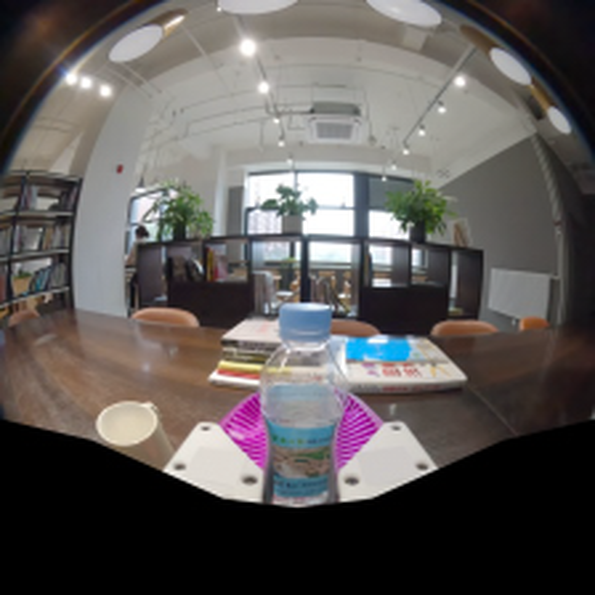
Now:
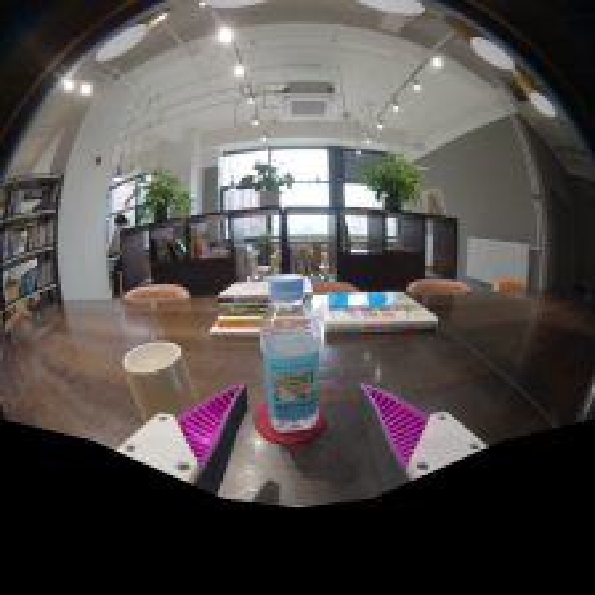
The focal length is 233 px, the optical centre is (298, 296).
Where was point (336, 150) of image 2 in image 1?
[362, 175]
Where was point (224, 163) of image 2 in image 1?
[249, 183]
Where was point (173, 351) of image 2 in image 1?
[150, 420]
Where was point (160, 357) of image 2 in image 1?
[136, 425]
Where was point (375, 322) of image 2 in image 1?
[397, 382]
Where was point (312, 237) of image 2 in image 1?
[334, 264]
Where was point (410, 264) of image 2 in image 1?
[434, 299]
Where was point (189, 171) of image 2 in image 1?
[214, 189]
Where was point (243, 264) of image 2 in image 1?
[261, 291]
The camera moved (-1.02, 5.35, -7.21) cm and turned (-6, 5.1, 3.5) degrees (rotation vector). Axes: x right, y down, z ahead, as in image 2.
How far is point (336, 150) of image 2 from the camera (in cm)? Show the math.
Same point in image 1: (362, 175)
Lens distortion: too large to triangulate
Depth ≈ 526.5 cm
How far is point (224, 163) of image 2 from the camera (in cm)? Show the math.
Same point in image 1: (249, 183)
Lens distortion: too large to triangulate
Depth ≈ 538.7 cm
